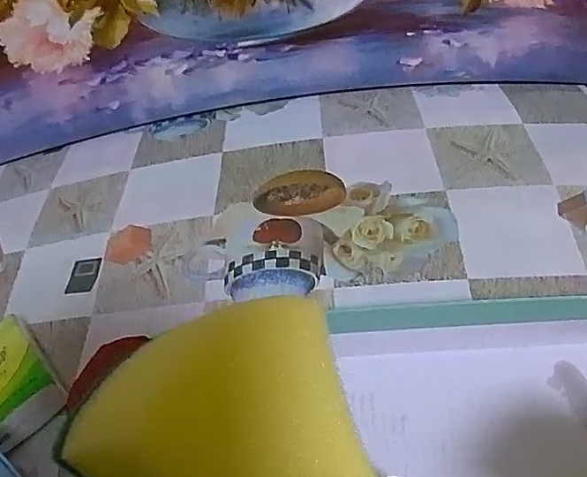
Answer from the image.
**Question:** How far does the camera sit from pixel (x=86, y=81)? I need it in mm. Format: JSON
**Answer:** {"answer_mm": 387}

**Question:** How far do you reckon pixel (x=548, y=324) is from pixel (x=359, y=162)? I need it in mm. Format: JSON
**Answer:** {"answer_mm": 155}

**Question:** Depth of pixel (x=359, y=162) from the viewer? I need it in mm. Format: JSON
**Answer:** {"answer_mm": 329}

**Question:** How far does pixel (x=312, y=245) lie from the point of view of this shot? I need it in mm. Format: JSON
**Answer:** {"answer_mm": 289}

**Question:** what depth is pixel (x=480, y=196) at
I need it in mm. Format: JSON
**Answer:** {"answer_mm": 294}

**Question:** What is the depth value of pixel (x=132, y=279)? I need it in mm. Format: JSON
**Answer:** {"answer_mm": 296}

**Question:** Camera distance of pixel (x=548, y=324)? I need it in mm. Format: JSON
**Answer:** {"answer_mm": 217}

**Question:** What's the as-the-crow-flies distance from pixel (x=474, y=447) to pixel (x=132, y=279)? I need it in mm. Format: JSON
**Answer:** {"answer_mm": 200}

